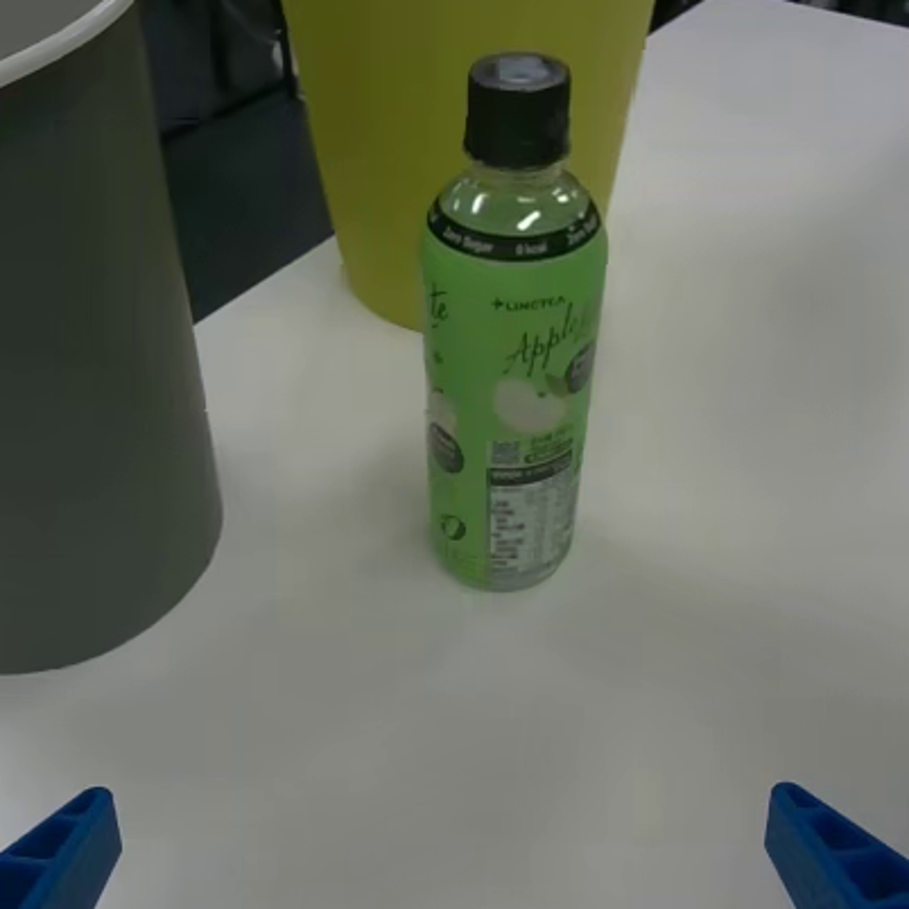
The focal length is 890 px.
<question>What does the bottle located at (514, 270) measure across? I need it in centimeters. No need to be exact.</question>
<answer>The bottle located at (514, 270): about 6 cm.</answer>
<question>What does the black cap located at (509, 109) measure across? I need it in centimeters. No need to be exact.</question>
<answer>The black cap located at (509, 109): about 3 cm.</answer>
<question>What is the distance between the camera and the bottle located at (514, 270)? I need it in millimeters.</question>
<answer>I'd estimate 269 mm.</answer>
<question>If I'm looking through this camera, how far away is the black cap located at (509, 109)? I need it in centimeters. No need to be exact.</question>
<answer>25 cm or so.</answer>
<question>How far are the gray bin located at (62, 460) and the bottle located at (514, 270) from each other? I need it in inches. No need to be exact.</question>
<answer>That's roughly 6 in.</answer>
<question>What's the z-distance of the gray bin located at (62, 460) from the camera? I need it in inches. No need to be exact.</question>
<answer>12 in.</answer>
